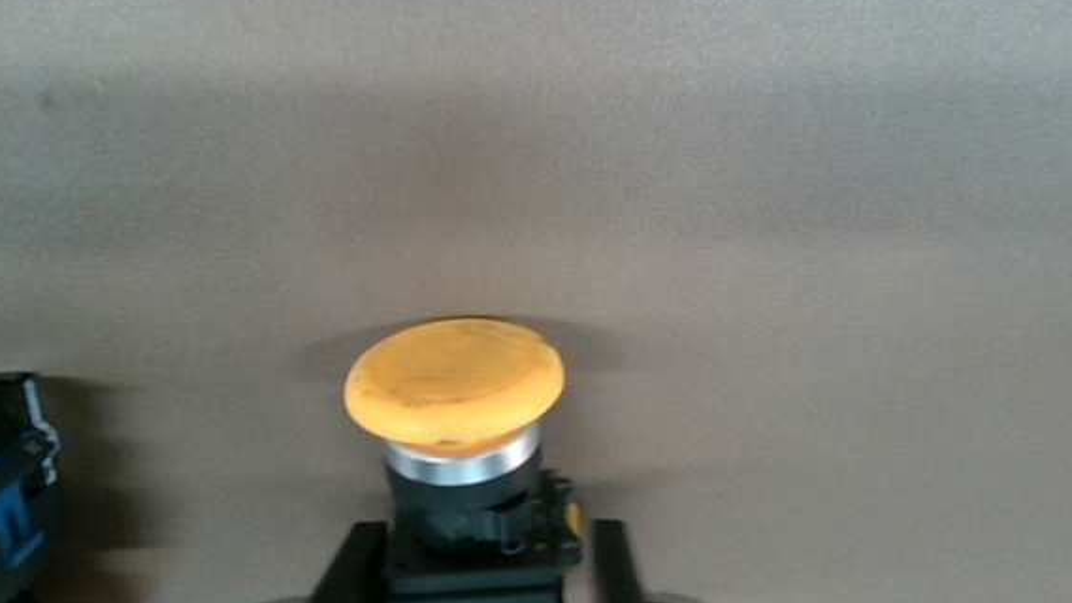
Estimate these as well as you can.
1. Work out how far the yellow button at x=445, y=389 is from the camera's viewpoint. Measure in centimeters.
About 12.2 centimeters
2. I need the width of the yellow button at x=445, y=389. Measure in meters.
About 0.037 meters
